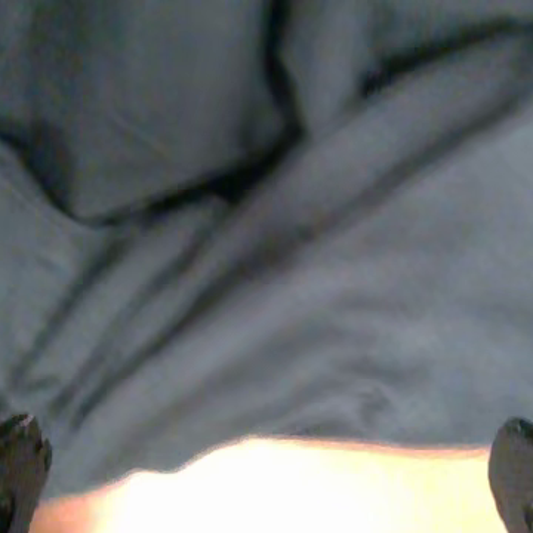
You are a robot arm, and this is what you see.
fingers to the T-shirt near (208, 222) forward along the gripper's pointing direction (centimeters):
14.8
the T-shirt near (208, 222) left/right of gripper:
left
